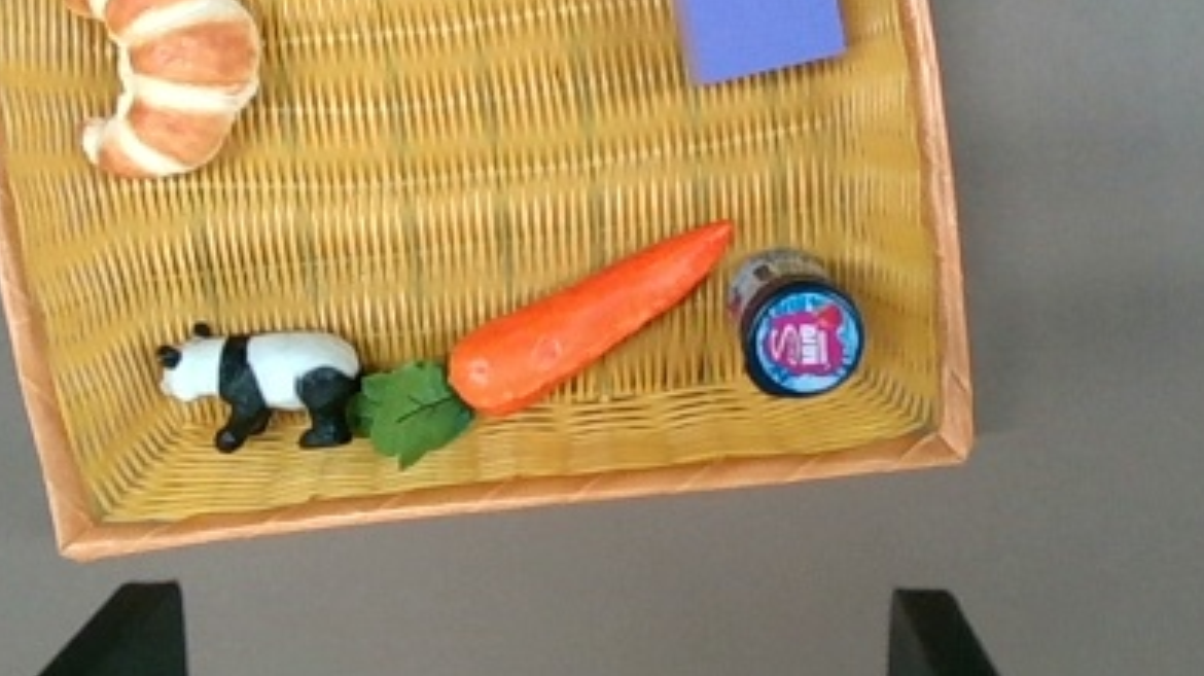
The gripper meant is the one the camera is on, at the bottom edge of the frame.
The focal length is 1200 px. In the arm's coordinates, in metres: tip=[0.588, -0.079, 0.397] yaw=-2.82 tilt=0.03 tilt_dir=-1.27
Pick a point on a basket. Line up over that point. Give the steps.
Basket: pixel (473, 125)
Spot straight below the gripper: (590, 302)
Gap right in the image ≈ -0.053 m
Gap up in the image ≈ 0.080 m
Image right, in the arm's axes = (cos(yaw), sin(yaw)) = (cos(-2.82), sin(-2.82)) = (-0.949, -0.316)
Image up, in the arm's axes = (-sin(yaw), cos(yaw)) = (0.316, -0.949)
Move = gap right * image right + gap up * image up = -0.053 * (-0.949, -0.316) + 0.080 * (0.316, -0.949) = (0.076, -0.059) m
Goal = tip + move = (0.588, -0.079) + (0.076, -0.059) = (0.664, -0.138) m
Length of the move = sqrt(0.076^2 + (-0.059)^2) = 0.096 m
Already lined up (within 0.02 m)? 0.096 >= 0.02, so no
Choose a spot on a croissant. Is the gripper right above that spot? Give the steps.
Croissant: pixel (186, 38)
Spot straight below the gripper: (590, 302)
Gap right in the image ≈ -0.166 m
Gap up in the image ≈ 0.116 m
Image right, in the arm's axes = (cos(yaw), sin(yaw)) = (cos(-2.82), sin(-2.82)) = (-0.949, -0.316)
Image up, in the arm's axes = (-sin(yaw), cos(yaw)) = (0.316, -0.949)
Move = gap right * image right + gap up * image up = -0.166 * (-0.949, -0.316) + 0.116 * (0.316, -0.949) = (0.194, -0.058) m
Goal = tip + move = (0.588, -0.079) + (0.194, -0.058) = (0.782, -0.137) m
Length of the move = sqrt(0.194^2 + (-0.058)^2) = 0.202 m
Lined up (within 0.02 m)? 0.202 >= 0.02, so no
